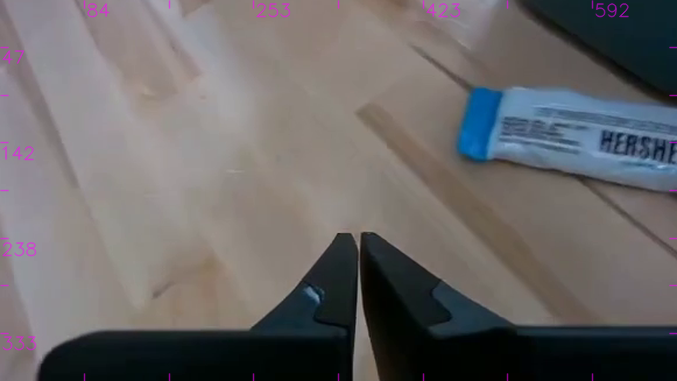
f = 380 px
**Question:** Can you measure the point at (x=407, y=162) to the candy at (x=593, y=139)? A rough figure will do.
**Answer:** About 68 mm, straight-line.

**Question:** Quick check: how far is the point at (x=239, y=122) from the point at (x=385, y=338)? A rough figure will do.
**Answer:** I'd say 140 mm.

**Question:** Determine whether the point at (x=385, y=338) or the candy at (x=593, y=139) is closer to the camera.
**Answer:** The point at (x=385, y=338) sits closer.

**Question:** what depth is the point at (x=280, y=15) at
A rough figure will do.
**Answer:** The camera is 212 mm from the point at (x=280, y=15).

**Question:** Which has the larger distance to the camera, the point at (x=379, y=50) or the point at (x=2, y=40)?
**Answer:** The more distant is the point at (x=2, y=40).

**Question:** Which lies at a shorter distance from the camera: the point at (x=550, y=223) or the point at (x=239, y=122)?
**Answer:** It's the point at (x=550, y=223).

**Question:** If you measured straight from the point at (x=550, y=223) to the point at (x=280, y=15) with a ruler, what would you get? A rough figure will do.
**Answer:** Roughly 172 mm in a straight line.

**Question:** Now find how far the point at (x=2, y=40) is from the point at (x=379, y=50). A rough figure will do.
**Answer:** I get 270 mm.

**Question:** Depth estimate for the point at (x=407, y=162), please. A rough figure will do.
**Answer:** Roughly 163 mm.

